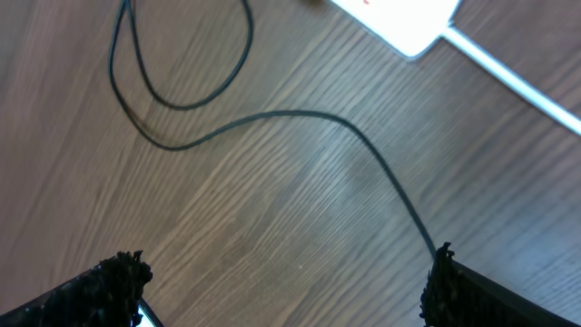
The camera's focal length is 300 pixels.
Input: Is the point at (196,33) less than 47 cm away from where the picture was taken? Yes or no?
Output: yes
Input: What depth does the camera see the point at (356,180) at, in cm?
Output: 27.6 cm
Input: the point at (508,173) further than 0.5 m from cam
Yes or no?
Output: no
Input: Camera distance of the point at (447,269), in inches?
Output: 3.4 in
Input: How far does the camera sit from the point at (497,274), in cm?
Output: 24.3 cm
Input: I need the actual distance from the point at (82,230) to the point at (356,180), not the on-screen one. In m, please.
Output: 0.402 m
